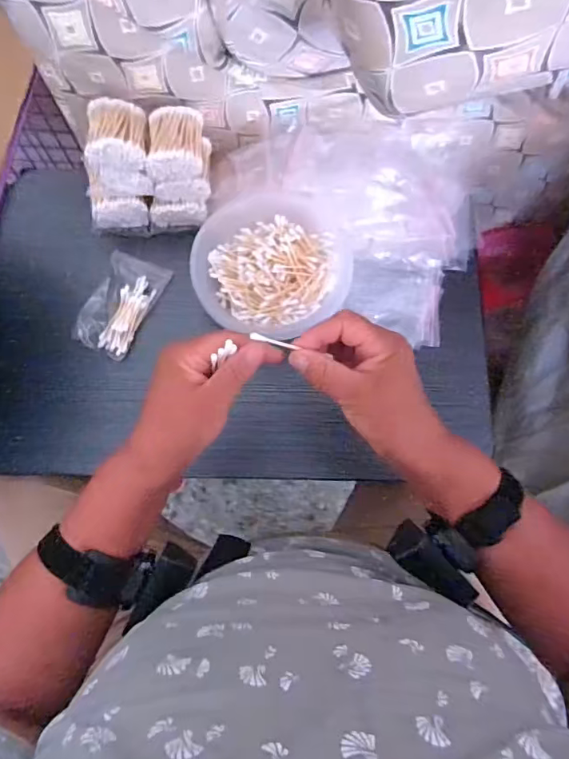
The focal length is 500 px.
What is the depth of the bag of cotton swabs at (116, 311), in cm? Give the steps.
Opposite edges: (145, 261), (94, 349)
Physical span ≈ 11.9 cm
Span in the image = √((145 - 94)² + (349 - 261)²) = 102 px
Distance from the camera = focal length × physical span / span in the image = 500 × 11.9 / 102 = 58.3 cm
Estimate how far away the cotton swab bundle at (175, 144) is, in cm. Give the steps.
Opposite edges: (175, 106), (175, 181)
Physical span ≈ 8.1 cm
Span in the image = 181 - 106 = 75 px
Distance from the camera = focal length × physical span / span in the image = 500 × 8.1 / 75 = 54.0 cm
